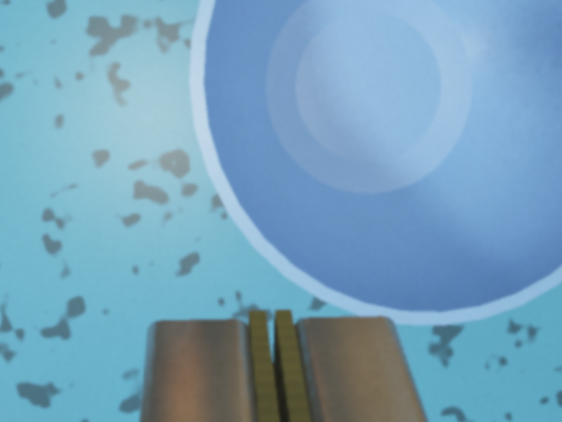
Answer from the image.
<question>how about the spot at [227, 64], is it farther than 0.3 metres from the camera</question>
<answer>no</answer>
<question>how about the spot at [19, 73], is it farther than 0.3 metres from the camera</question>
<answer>no</answer>
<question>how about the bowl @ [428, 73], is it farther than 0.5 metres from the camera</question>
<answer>no</answer>
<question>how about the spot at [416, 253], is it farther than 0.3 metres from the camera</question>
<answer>no</answer>
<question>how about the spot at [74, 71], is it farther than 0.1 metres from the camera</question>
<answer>yes</answer>
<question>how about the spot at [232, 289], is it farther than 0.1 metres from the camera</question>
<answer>yes</answer>
